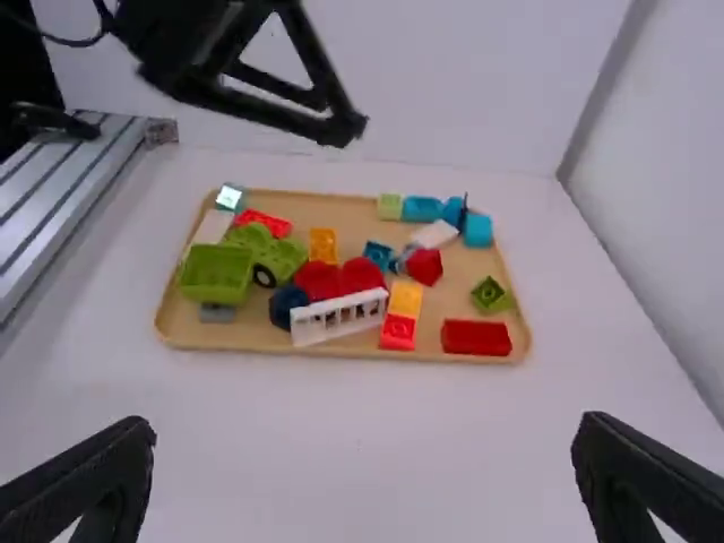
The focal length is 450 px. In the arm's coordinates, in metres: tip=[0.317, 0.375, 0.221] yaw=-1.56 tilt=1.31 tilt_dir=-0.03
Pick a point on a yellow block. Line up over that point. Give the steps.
Yellow block: at (405, 296)
Where the gripper would land: below the image
Gap right in the image ~ 0.069 m
Gap up in the image ~ 0.288 m
Image right, in the arm's axes = (cos(yaw), sin(yaw)) = (cos(-1.56), sin(-1.56)) = (0.011, -1.000)
Image up, in the arm's axes = (-sin(yaw), cos(yaw)) = (1.000, 0.011)
Move = gap right * image right + gap up * image up = 0.069 * (0.011, -1.000) + 0.288 * (1.000, 0.011) = (0.289, -0.066) m
New position = tip + move = (0.317, 0.375) + (0.289, -0.066) = (0.606, 0.309) m
Distance to move = sqrt(0.289**2 + (-0.066)**2) = 0.296 m
Lined up before moving (within 0.02 m)? 0.296 >= 0.02, so no
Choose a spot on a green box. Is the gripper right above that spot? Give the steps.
Green box: at (215, 276)
Where the gripper would land: below the image
Gap right in the image ~ -0.129 m
Gap up in the image ~ 0.296 m
Image right, in the arm's axes = (cos(yaw), sin(yaw)) = (cos(-1.56), sin(-1.56)) = (0.011, -1.000)
Image up, in the arm's axes = (-sin(yaw), cos(yaw)) = (1.000, 0.011)
Move = gap right * image right + gap up * image up = -0.129 * (0.011, -1.000) + 0.296 * (1.000, 0.011) = (0.295, 0.132) m
New position = tip + move = (0.317, 0.375) + (0.295, 0.132) = (0.612, 0.507) m
Distance to move = sqrt(0.295**2 + 0.132**2) = 0.323 m
Lined up (within 0.02 m)? 0.323 >= 0.02, so no
